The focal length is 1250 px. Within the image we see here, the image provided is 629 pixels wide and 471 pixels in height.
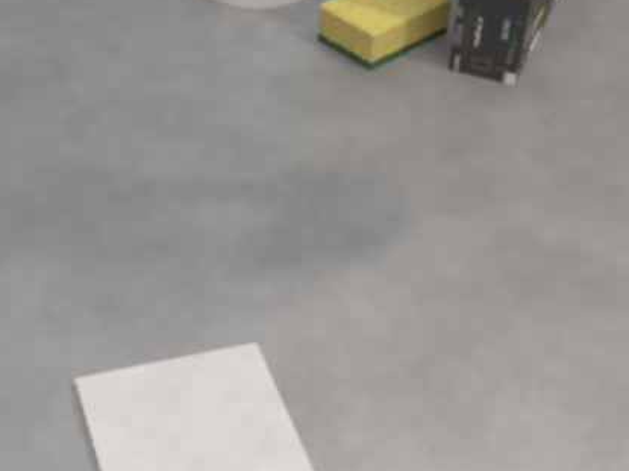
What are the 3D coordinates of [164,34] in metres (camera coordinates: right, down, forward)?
(-0.116, -0.155, 0.968)

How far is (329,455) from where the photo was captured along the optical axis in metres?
0.649

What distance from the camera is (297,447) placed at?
25.39 inches

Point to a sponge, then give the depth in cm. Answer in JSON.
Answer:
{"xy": [384, 20], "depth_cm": 93.9}

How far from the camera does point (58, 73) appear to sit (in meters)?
0.916

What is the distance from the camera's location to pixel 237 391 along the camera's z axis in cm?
67.3

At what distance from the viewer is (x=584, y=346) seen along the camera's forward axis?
72.5 cm

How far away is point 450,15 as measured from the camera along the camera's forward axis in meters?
1.016

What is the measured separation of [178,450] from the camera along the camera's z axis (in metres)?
0.638

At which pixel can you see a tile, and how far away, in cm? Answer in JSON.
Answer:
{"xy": [191, 435], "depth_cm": 64.7}

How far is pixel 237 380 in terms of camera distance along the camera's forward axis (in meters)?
0.679
